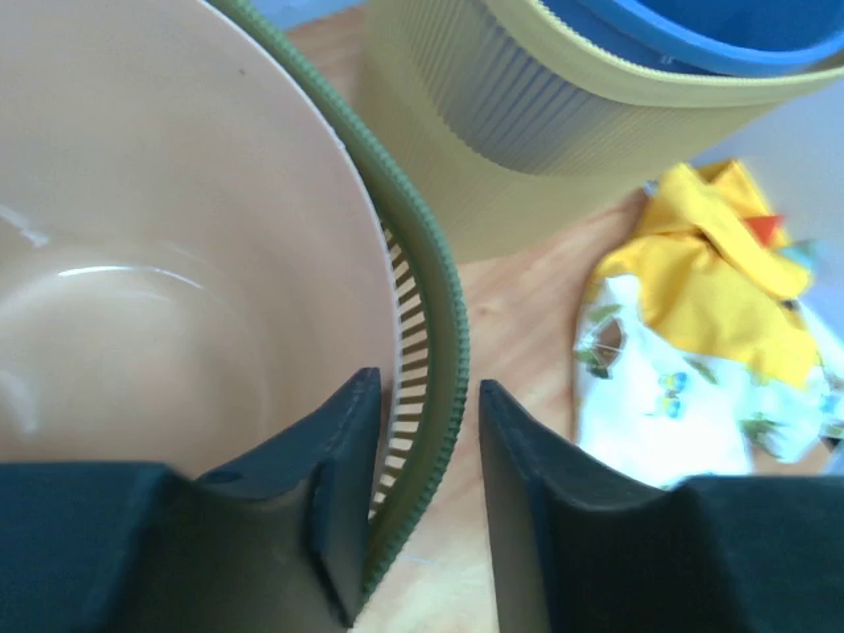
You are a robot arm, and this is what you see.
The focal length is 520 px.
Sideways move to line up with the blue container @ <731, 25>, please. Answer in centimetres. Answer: right 19.3 cm
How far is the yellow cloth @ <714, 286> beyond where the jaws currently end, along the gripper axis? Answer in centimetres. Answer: 26.9 cm
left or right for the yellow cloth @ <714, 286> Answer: right
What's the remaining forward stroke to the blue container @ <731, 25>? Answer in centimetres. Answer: 28.8 cm
